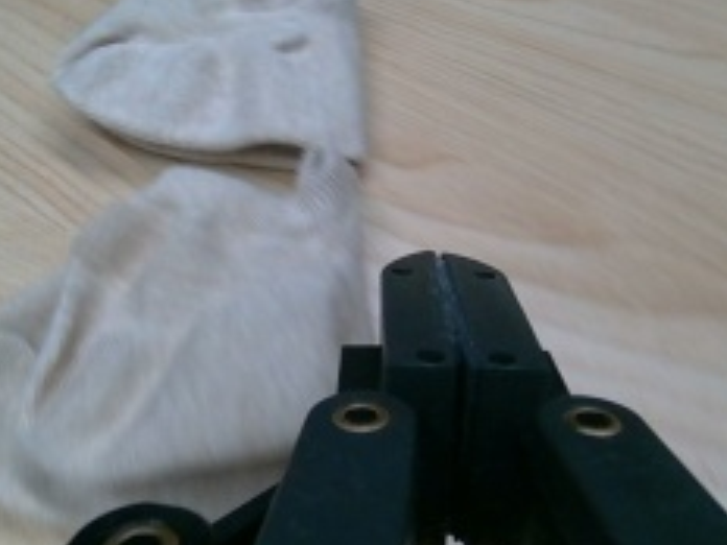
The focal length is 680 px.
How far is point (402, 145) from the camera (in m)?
0.206
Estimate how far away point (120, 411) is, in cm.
13.3
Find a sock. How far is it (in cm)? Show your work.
Pixel: (208, 70)
Edges: (60, 64), (354, 48)
Apparent span = sqrt((354 - 60)^2 + (64 - 48)^2) = 294 px
Physical span: about 8.5 cm
Depth = focal length * physical span / apparent span = 680 * 8.5 / 294 = 19.7 cm
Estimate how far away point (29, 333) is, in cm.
15.0
